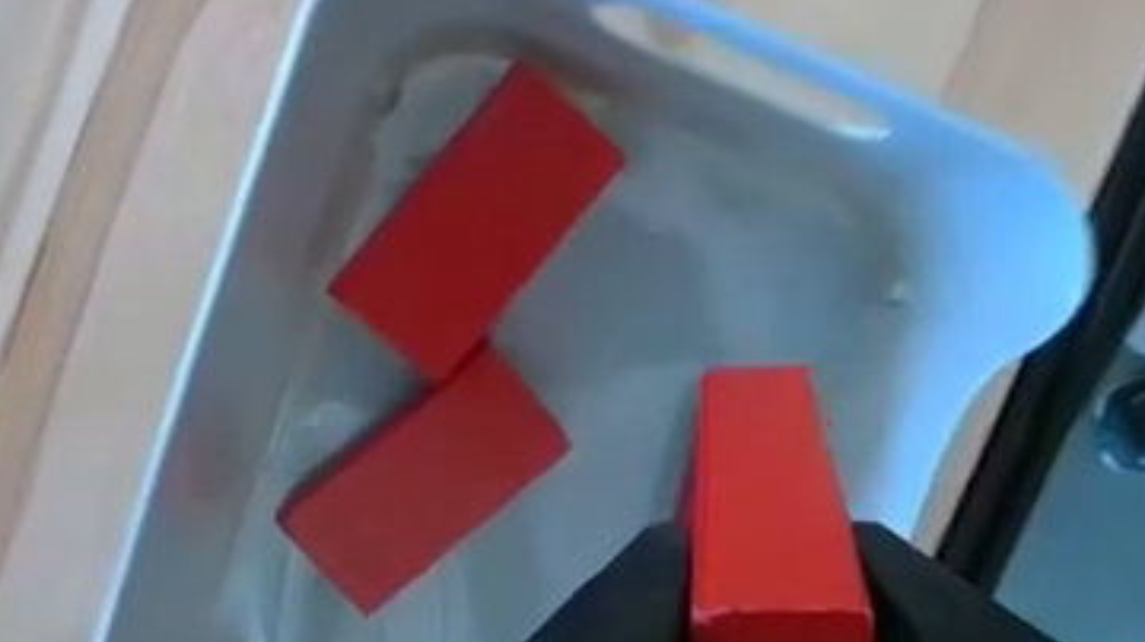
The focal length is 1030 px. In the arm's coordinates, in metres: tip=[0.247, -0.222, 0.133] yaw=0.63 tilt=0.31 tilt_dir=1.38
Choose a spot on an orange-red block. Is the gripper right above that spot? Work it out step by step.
Orange-red block: at (437, 468)
Going straight down, the gripper lands at: (590, 397)
Gap right in the image ≈ -0.037 m
Gap up in the image ≈ -0.013 m
Image right, in the arm's axes = (cos(yaw), sin(yaw)) = (cos(0.63), sin(0.63)) = (0.808, 0.589)
Image up, in the arm's axes = (-sin(yaw), cos(yaw)) = (-0.589, 0.808)
Move = gap right × image right + gap up × image up = -0.037 × (0.808, 0.589) + (-0.013) × (-0.589, 0.808) = (-0.022, -0.032) m
Goal = tip + move = (0.247, -0.222) + (-0.022, -0.032) = (0.225, -0.254) m
Length of the move = √((-0.022)² + (-0.032)²) = 0.039 m
Lined up (within 0.02 m)? 0.039 ≥ 0.02, so no
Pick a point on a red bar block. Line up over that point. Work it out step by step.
Red bar block: at (777, 583)
Going straight down, the gripper lands at: (590, 397)
Gap right in the image ≈ -0.007 m, after correcting for the viewing angle (in raw pixels, the point is right of the landing spot)
Gap up in the image ≈ 0.006 m, after correcting for the viewing angle (in raw pixels, the point is below the landing spot)
Image right, in the arm's axes = (cos(yaw), sin(yaw)) = (cos(0.63), sin(0.63)) = (0.808, 0.589)
Image up, in the arm's axes = (-sin(yaw), cos(yaw)) = (-0.589, 0.808)
Move = gap right × image right + gap up × image up = -0.007 × (0.808, 0.589) + 0.006 × (-0.589, 0.808) = (-0.009, 0.001) m
Goal = tip + move = (0.247, -0.222) + (-0.009, 0.001) = (0.238, -0.221) m
Length of the move = √((-0.009)² + 0.001²) = 0.009 m
Lined up before the move (within 0.02 m)? 0.009 < 0.02, so yes
